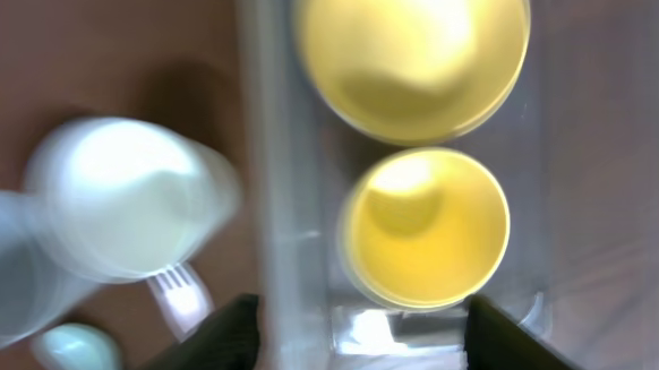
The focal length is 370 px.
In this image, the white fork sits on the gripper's left.
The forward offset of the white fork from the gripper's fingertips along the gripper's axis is 5 inches.
